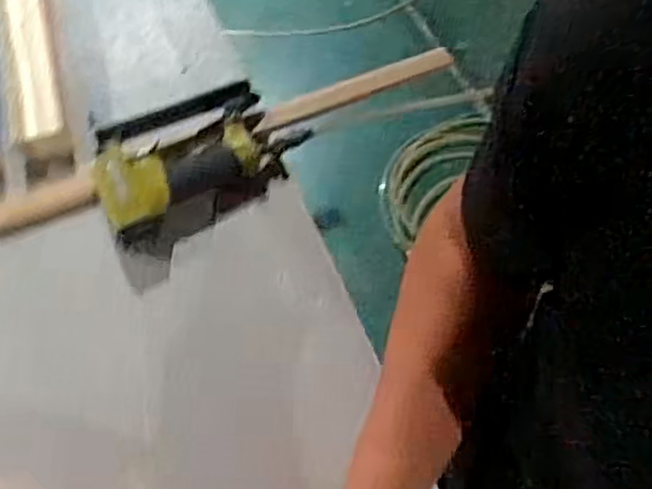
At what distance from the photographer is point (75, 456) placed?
641mm

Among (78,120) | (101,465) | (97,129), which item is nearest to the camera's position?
(101,465)

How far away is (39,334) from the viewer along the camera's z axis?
2.297 ft

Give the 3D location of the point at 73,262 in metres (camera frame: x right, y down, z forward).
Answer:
(-0.266, 0.019, 0.734)

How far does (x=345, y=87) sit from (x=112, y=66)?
290mm

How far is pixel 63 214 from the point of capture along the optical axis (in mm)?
747

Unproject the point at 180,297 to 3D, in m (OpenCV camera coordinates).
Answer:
(-0.149, 0.054, 0.719)

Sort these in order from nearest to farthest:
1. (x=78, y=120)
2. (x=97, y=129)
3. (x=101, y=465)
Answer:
(x=101, y=465), (x=97, y=129), (x=78, y=120)

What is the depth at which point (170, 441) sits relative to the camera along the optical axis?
647 millimetres

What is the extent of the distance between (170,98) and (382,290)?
0.376 metres

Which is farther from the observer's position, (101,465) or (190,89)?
(190,89)

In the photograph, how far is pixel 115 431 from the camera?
65.3cm

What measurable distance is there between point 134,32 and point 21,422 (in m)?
0.478

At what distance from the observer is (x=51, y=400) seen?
0.668 metres

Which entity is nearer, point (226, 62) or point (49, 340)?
point (49, 340)

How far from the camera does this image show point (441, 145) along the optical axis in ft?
2.511

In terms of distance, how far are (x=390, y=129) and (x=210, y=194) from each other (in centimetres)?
21.1

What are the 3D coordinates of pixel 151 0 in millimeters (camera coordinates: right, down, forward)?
(-217, -303, 871)

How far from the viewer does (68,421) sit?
657 mm

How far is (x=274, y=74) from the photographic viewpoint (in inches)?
36.79

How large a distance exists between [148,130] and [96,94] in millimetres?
150

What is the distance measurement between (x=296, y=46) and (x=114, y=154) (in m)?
0.375

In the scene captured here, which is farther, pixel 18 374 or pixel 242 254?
pixel 242 254
